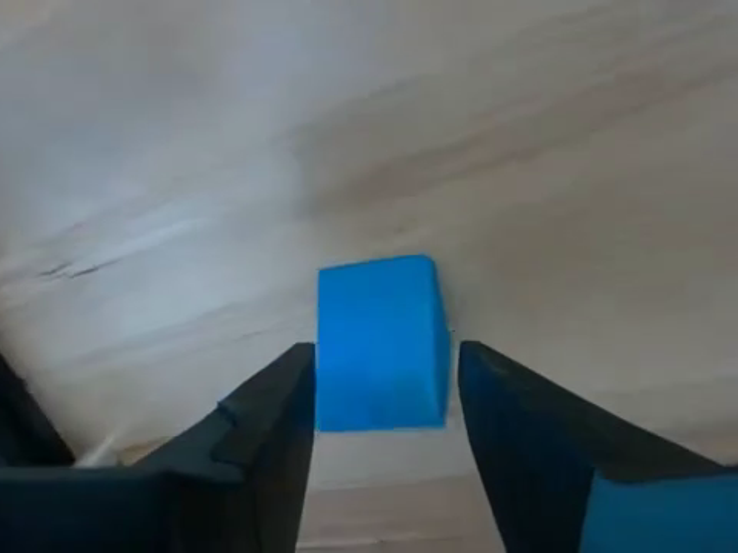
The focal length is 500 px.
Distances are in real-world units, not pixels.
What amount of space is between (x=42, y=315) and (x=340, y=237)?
110 mm

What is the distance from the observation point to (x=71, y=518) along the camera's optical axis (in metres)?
0.035

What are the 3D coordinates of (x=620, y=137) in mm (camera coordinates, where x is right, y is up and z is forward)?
(50, 28, 102)

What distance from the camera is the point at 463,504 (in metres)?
0.154

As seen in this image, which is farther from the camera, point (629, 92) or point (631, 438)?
point (629, 92)

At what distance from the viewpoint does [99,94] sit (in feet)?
0.401

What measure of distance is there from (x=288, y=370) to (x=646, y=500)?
57 mm

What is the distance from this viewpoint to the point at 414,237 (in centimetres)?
12.0

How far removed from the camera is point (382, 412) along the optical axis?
4.39 inches

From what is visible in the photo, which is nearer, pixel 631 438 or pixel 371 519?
pixel 631 438

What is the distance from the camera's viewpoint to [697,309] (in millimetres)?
113

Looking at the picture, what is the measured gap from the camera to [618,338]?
0.394 feet

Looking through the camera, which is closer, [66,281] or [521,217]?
[521,217]

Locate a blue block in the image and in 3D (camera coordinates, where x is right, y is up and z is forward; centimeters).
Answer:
(378, 341), at (0.2, -1.5, 11.6)

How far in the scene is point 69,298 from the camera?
154 mm

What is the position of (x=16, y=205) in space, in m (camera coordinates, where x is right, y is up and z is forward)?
(-0.105, 0.021, 0.143)

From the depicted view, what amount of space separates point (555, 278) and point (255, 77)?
83 millimetres

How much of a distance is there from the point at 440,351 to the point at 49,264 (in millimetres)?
122
